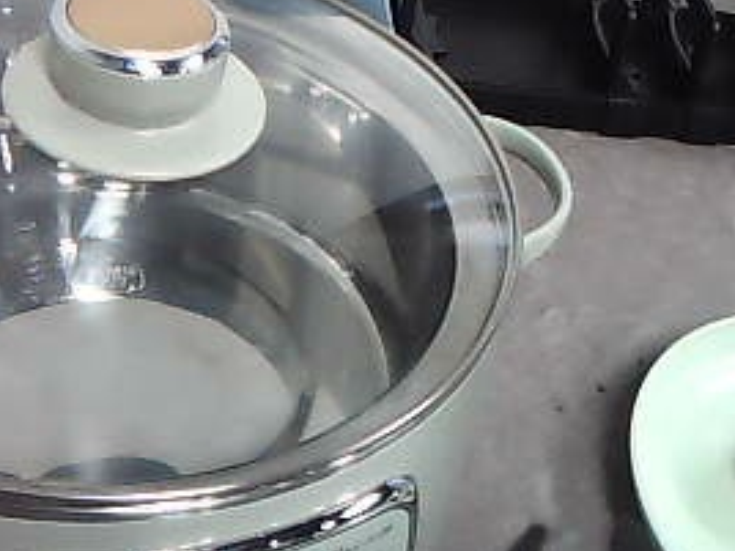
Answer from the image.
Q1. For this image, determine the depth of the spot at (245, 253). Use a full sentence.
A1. From the lens, the spot at (245, 253) is about 51 cm away.

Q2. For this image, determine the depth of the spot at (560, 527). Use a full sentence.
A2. From the lens, the spot at (560, 527) is about 50 cm away.

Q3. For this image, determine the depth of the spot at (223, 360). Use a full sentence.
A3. From the lens, the spot at (223, 360) is about 49 cm away.

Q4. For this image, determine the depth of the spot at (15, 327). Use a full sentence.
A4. From the lens, the spot at (15, 327) is about 48 cm away.

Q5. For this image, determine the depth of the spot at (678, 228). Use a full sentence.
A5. From the lens, the spot at (678, 228) is about 65 cm away.

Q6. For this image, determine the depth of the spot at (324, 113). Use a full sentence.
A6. From the lens, the spot at (324, 113) is about 48 cm away.

